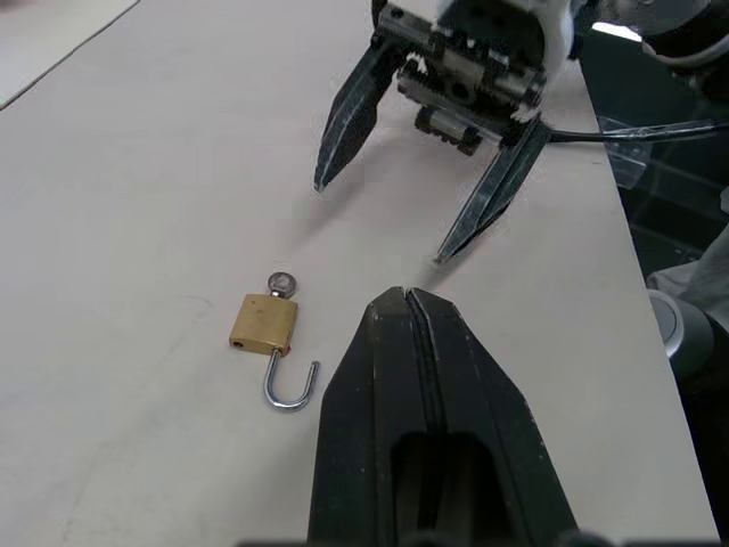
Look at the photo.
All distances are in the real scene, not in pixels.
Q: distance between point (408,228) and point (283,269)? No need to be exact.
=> 0.07 metres
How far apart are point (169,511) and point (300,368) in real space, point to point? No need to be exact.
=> 0.07 metres
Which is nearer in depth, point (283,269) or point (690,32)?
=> point (283,269)
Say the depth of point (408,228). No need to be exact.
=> 0.23 metres
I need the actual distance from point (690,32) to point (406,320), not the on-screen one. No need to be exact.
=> 0.31 metres
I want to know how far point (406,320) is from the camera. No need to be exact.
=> 0.08 metres
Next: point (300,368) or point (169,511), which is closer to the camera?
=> point (169,511)
